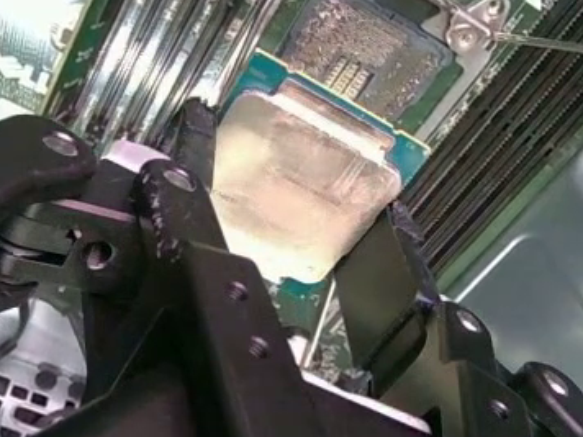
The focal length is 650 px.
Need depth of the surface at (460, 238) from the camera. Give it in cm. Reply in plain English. 26.2cm from the camera.
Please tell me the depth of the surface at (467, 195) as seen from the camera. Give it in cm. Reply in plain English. About 25.1cm from the camera.
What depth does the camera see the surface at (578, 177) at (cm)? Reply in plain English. Around 24.4cm.
